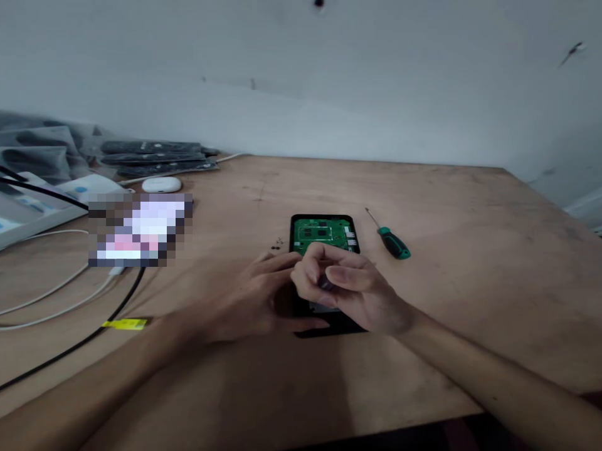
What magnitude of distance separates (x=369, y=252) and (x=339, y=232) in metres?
0.068

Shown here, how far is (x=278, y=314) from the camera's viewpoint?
22.5 cm

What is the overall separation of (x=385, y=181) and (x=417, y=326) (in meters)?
0.413

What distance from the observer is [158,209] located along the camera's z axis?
1.193 ft

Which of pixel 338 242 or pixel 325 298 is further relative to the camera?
pixel 338 242

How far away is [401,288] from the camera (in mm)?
279

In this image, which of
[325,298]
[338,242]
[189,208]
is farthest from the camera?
[189,208]

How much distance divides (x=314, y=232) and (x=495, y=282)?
31.5 centimetres

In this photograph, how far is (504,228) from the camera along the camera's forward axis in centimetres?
36.8

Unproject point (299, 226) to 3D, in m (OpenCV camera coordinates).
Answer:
(0.000, 0.002, 0.346)

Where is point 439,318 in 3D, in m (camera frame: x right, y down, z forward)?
(0.191, 0.169, 0.247)

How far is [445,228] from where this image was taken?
1.200 feet

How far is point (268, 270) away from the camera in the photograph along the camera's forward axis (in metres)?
0.228

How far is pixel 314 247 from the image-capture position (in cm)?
19.2

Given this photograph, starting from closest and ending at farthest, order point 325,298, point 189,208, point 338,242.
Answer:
1. point 325,298
2. point 338,242
3. point 189,208

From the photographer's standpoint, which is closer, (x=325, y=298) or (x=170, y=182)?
(x=325, y=298)

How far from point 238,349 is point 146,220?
0.288 metres

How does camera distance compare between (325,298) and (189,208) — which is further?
(189,208)

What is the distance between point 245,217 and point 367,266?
255 millimetres

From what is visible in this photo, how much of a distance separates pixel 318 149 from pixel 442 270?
0.449m

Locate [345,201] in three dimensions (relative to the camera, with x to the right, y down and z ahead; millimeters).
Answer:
(94, -67, 405)

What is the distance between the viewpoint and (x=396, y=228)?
1.179 feet

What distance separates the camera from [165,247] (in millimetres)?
376
